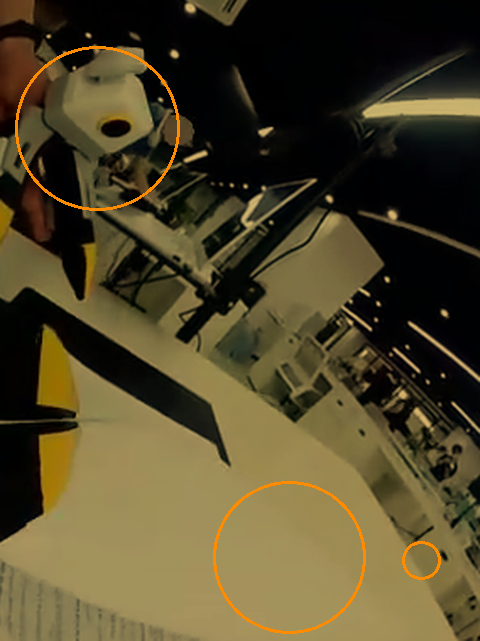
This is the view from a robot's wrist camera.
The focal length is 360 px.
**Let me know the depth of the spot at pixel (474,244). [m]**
It's 3.053 m away.

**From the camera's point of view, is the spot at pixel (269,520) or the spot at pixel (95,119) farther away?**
The farther one is the spot at pixel (269,520).

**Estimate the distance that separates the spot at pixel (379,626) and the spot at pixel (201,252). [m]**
roughly 0.699 m

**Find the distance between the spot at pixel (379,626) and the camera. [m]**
It's roughly 0.325 m from the lens.

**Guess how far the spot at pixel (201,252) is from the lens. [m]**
Estimated at 0.686 m.

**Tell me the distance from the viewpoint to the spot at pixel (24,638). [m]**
0.088 m or so.

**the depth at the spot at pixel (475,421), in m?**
I'd estimate 4.930 m.

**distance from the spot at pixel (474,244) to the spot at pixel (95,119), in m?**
roughly 3.825 m

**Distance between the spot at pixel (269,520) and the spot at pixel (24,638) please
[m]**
Roughly 0.332 m.

